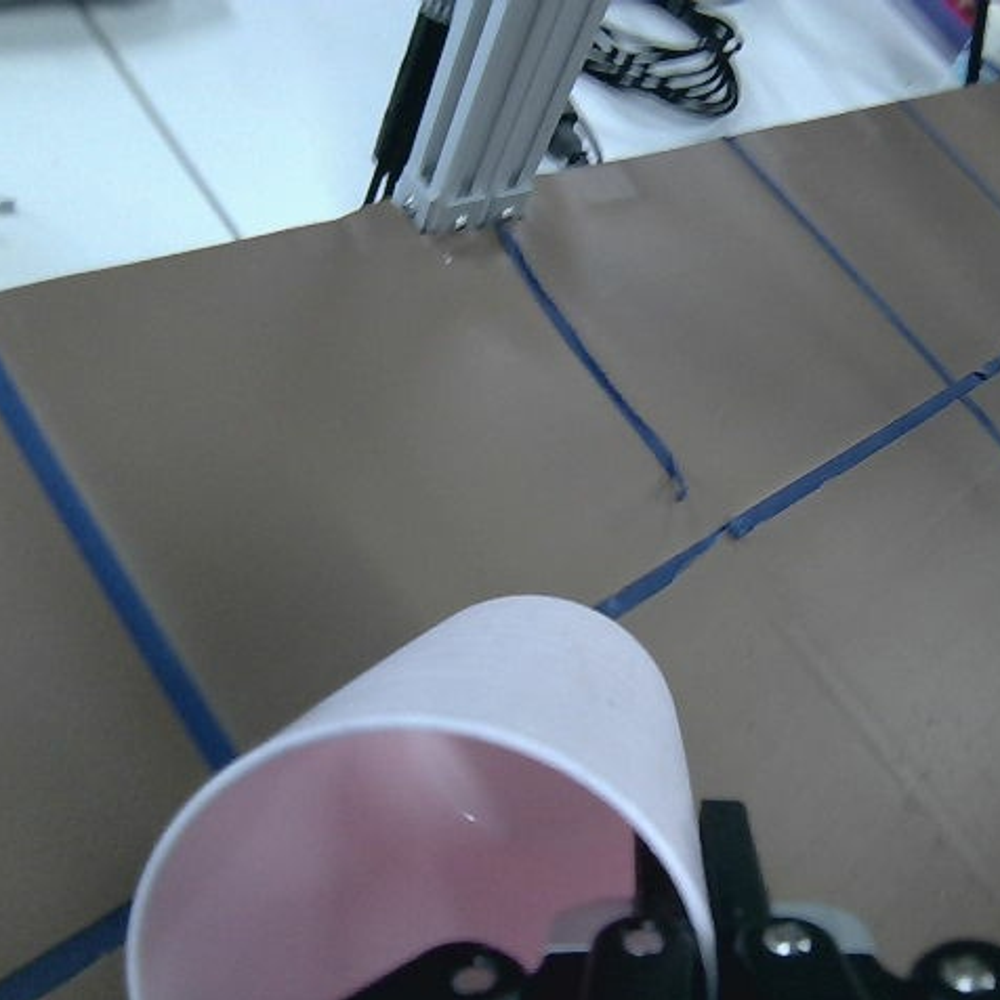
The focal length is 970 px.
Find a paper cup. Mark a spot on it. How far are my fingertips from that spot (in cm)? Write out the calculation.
Where the fingertips would meet: pixel (702, 857), depth ≈ 16.0 cm
Paper cup: pixel (469, 793), depth ≈ 19.5 cm
Forward = object depth - fingertip depth = 19.5 - 16.0 = 3.5 cm
Right of the fingertips ≈ -4.4 cm
Down from the fingertips ≈ -0.1 cm
Total distance = √(forward² + right² + down²) = √(3.5² + (-4.4)² + (-0.1)²) = 5.6 cm
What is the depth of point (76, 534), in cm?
35.0
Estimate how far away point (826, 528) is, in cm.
51.6
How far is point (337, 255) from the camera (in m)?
0.471
